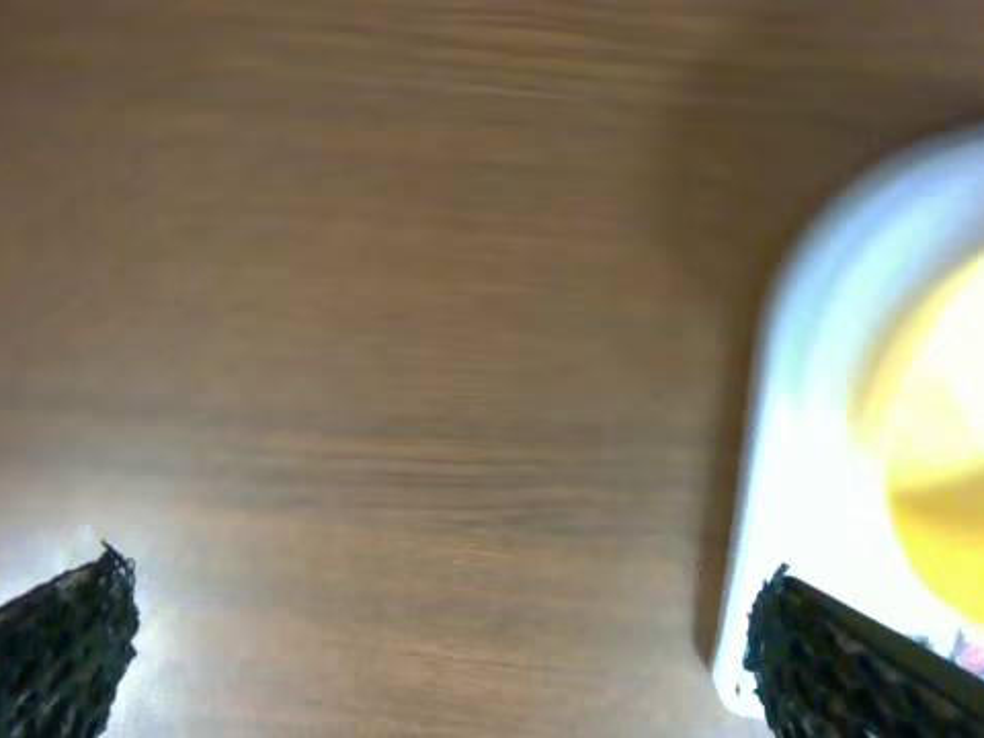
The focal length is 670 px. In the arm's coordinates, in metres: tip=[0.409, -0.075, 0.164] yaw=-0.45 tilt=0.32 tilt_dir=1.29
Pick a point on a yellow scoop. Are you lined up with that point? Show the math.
Yellow scoop: pixel (978, 411)
Going straight down, the gripper lands at: (475, 393)
Offset right in the image ≈ 0.164 m
Offset up in the image ≈ 0.006 m (measured in the arm's xy plane; from this camera angle, the point appears below the landing spot)
Image right, in the arm's axes = (cos(yaw), sin(yaw)) = (cos(-0.45), sin(-0.45)) = (0.900, -0.435)
Image up, in the arm's axes = (-sin(yaw), cos(yaw)) = (0.435, 0.900)
Move = offset right × image right + offset up × image up = 0.164 × (0.900, -0.435) + 0.006 × (0.435, 0.900) = (0.150, -0.066) m
Goal = tip + move = (0.409, -0.075) + (0.150, -0.066) = (0.559, -0.141) m
Distance to move = √(0.150² + (-0.066)²) = 0.164 m
Lined up (within 0.02 m)? 0.164 ≥ 0.02, so no
